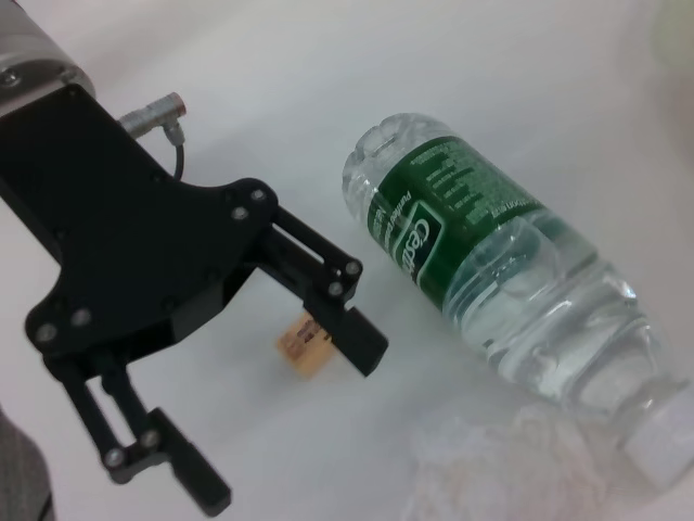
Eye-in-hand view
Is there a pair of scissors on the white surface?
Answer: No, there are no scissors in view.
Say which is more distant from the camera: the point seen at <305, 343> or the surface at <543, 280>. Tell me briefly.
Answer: The farther one is the point seen at <305, 343>.
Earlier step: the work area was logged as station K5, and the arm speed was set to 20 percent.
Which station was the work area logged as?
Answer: The work area was logged as station K5.
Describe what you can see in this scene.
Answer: A black two-fingered gripper reaches in from the left over a white surface. A clear plastic bottle with a green label lies on its side, with a small tan block and some crumpled translucent material nearby.
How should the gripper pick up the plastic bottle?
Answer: Gently around its middle, without crushing it.
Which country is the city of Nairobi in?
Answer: Nairobi is in Kenya.
